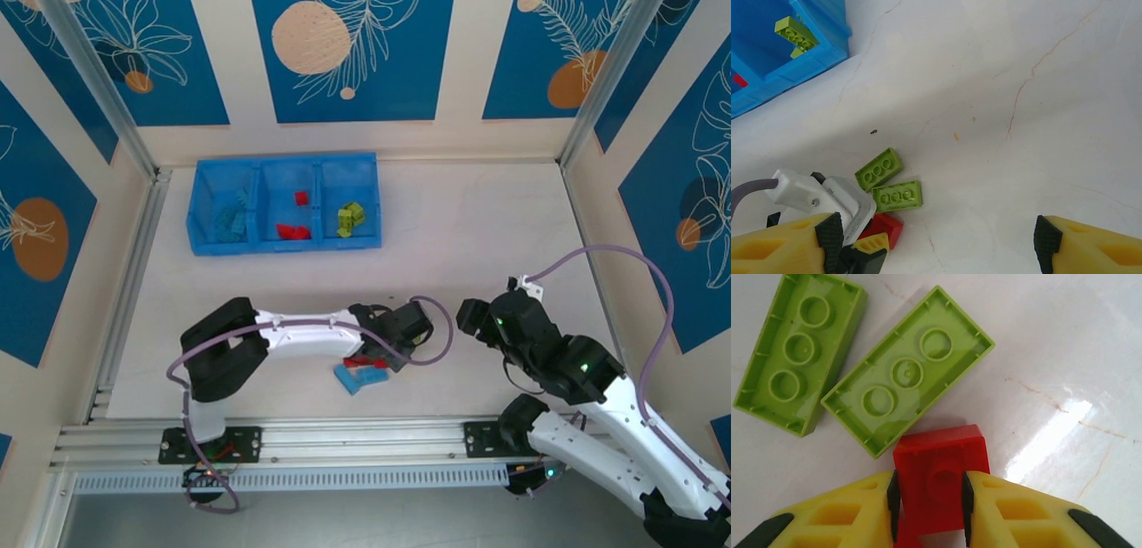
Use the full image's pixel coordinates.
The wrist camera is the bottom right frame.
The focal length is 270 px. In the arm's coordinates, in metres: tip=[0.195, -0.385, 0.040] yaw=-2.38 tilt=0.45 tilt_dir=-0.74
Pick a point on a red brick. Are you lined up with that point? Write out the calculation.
Red brick: at (942, 456)
Going straight down, the gripper lands at: (930, 484)
Offset right in the image: about 0.005 m
Offset up in the image: about 0.009 m
Image right, in the arm's axes = (cos(yaw), sin(yaw)) = (cos(-2.38), sin(-2.38)) = (-0.724, -0.690)
Image up, in the arm's axes = (-sin(yaw), cos(yaw)) = (0.690, -0.724)
Move = offset right * image right + offset up * image up = 0.005 * (-0.724, -0.690) + 0.009 * (0.690, -0.724) = (0.003, -0.010) m
Target = tip + move = (0.195, -0.385) + (0.003, -0.010) = (0.198, -0.395) m
Distance to move = sqrt(0.003^2 + (-0.010)^2) = 0.010 m
Lined up (within 0.02 m)? 0.010 < 0.02, so yes
